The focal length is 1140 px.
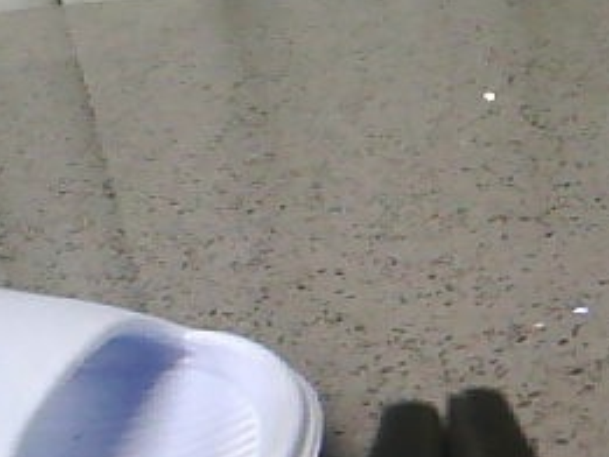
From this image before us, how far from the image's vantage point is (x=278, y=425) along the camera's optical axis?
22.7cm

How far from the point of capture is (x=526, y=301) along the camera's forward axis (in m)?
0.297

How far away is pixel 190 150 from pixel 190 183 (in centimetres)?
3.3

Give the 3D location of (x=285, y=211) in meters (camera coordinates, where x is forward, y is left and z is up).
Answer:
(0.376, 0.006, 0.006)

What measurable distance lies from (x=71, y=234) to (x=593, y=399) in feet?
0.654

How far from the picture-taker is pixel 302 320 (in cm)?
31.2

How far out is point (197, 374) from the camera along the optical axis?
0.859 feet

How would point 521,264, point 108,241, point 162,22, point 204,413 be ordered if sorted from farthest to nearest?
point 162,22 > point 108,241 > point 521,264 > point 204,413

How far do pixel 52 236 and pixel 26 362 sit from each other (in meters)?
0.161

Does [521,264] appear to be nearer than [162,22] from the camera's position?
Yes

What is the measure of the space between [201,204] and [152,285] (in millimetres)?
52

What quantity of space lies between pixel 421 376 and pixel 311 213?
0.105 m

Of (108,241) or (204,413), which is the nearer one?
(204,413)

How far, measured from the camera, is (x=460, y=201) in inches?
14.03

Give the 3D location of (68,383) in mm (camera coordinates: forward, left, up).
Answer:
(233, 45, -30)

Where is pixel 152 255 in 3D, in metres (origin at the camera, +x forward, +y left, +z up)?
(0.365, 0.047, -0.008)

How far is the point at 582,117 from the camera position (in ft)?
1.304

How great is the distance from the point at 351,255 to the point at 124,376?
100mm

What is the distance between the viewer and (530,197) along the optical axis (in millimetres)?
350

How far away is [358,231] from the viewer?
1.155ft

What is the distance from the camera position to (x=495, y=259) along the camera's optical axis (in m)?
0.319

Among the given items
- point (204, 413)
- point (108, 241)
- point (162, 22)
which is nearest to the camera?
point (204, 413)

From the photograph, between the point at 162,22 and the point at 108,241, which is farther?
the point at 162,22
